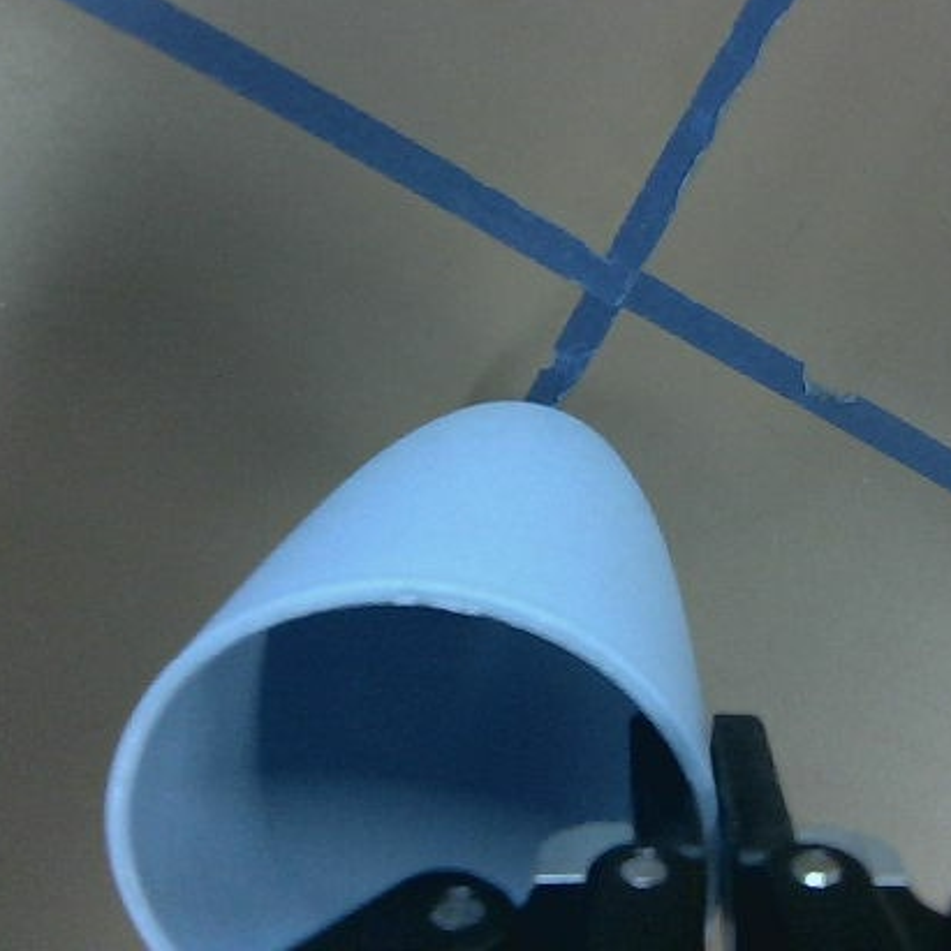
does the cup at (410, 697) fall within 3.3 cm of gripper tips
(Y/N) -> N
